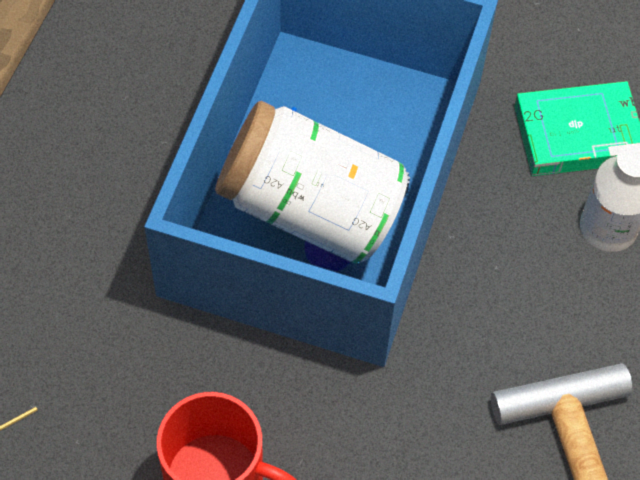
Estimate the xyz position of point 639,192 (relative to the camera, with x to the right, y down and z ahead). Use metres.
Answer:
(0.258, -0.038, 1.181)

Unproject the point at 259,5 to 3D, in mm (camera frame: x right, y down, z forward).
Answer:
(-51, -198, 1233)

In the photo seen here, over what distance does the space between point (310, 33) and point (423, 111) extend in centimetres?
12.8

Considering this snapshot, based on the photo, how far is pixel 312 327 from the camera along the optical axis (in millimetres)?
1176

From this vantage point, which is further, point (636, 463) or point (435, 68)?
point (435, 68)

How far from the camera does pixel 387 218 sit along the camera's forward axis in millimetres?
1119

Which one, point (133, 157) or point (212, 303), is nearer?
point (212, 303)

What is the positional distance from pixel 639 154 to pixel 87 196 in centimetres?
46.8

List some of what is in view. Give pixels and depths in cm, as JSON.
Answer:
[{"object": "hammer", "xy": [567, 411], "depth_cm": 115.6}]

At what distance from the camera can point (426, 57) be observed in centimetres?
131.4

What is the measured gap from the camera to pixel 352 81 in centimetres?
132.8

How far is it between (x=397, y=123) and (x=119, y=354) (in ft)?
1.067

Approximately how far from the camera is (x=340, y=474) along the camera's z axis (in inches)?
45.39

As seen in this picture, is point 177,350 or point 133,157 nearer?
point 177,350

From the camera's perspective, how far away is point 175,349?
47.26 inches

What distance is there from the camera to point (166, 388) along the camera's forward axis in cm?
118.4

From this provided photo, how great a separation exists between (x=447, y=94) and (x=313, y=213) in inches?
10.42

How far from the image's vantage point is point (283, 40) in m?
1.348
